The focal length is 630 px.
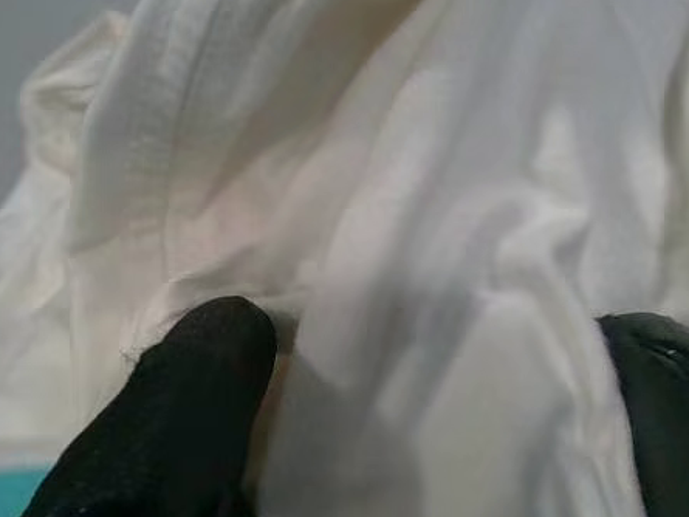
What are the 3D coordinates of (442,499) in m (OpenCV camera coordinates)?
(0.013, 0.032, 0.081)

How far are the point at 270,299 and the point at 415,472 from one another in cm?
3.7

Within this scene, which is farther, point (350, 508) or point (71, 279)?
point (71, 279)

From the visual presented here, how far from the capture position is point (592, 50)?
0.338ft

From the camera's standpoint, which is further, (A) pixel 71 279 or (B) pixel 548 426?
(A) pixel 71 279

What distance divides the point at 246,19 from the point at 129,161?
30 millimetres

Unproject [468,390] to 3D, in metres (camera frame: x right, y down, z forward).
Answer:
(0.017, 0.019, 0.086)

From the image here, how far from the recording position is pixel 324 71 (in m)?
0.102

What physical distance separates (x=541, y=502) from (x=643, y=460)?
0.014 m

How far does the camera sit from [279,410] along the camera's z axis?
0.089 metres

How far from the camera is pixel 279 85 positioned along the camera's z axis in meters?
0.100

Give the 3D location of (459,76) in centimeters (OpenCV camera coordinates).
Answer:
(1.7, -2.7, 9.5)

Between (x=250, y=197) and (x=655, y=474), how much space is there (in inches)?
2.90

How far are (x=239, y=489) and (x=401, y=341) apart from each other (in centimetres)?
3.0

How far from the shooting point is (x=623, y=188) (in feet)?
0.323

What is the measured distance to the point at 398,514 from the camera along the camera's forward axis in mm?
82

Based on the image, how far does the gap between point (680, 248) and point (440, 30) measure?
5.1cm

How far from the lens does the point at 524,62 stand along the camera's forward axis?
9.9cm

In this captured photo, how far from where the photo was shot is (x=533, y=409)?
0.271 feet

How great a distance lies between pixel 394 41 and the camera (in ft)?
0.334
